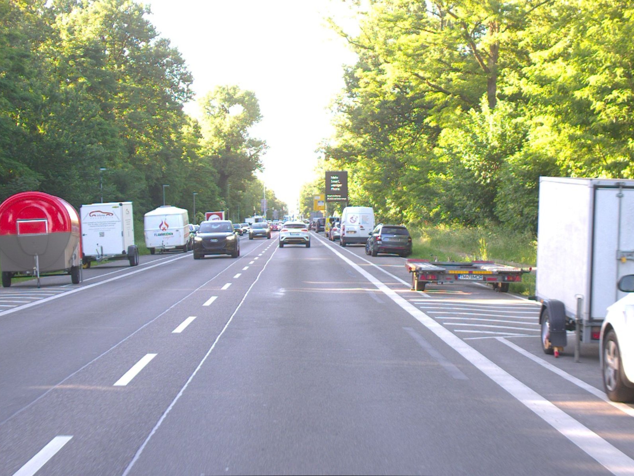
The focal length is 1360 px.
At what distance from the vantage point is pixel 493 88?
2953 inches

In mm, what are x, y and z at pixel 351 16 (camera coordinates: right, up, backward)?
(1797, 11508, -71108)

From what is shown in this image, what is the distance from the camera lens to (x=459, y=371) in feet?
46.1

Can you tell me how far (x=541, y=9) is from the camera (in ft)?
239

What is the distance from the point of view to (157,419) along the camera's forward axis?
1047 centimetres

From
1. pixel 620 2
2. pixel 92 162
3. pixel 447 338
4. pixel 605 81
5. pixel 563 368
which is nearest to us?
pixel 563 368

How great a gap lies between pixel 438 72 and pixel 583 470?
215 feet

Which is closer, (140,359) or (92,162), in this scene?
(140,359)

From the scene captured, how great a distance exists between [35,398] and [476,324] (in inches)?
385

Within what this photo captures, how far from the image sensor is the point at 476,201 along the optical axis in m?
79.8

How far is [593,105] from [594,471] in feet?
114

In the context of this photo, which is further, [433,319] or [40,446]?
[433,319]

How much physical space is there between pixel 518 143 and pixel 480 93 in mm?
8774

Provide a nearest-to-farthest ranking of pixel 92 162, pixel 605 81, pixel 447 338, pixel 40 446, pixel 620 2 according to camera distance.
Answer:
pixel 40 446, pixel 447 338, pixel 605 81, pixel 620 2, pixel 92 162

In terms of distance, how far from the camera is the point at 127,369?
14.0m

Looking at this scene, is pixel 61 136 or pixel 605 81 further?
pixel 61 136

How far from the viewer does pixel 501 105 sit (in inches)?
2930

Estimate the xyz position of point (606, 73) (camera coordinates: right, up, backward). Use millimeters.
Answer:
(8523, 4814, -39999)

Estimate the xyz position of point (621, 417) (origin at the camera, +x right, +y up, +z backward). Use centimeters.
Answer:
(244, -142, -1089)

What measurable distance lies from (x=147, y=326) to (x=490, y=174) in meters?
47.4

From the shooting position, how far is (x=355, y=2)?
71.1m

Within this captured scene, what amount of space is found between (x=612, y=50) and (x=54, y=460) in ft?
108

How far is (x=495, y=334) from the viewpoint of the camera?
61.7ft
